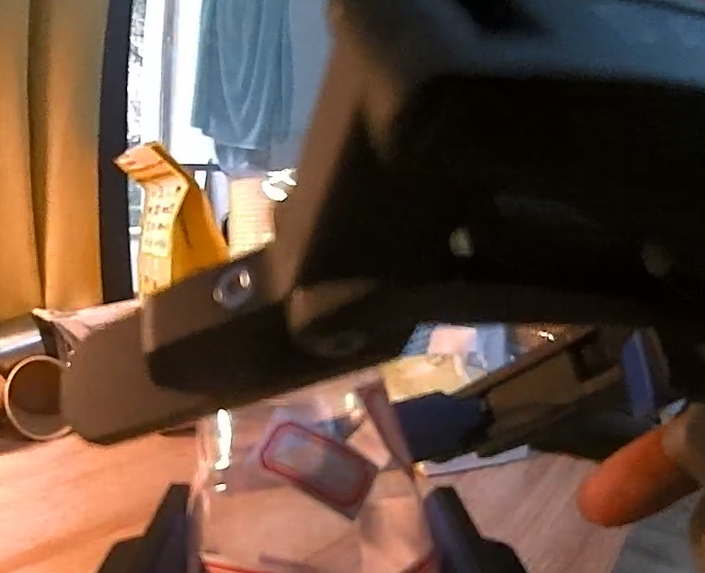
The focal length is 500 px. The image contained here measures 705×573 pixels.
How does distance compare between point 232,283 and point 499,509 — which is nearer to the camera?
point 232,283

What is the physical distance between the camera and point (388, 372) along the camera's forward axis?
1.372 feet

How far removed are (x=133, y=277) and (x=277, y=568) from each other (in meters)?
0.637

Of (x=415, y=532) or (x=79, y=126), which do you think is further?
(x=79, y=126)

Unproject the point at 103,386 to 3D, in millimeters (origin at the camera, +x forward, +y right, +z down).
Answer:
(67, -37, 14)

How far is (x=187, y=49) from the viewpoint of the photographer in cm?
232.0

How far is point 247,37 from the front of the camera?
5.173ft

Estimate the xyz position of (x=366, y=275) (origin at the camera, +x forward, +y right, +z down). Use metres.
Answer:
(0.054, 0.002, -0.001)

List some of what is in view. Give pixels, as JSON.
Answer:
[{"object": "clear cup", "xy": [313, 563]}]

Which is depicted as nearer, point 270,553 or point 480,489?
point 270,553

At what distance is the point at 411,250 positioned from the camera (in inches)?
2.03

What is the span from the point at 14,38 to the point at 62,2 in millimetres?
76

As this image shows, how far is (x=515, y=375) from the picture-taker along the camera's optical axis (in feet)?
0.446

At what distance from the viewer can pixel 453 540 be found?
89 millimetres

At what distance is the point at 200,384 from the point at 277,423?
0.035 meters

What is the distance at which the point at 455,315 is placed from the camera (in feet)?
0.193

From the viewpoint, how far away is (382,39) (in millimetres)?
36

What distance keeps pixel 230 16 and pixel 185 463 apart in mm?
1728
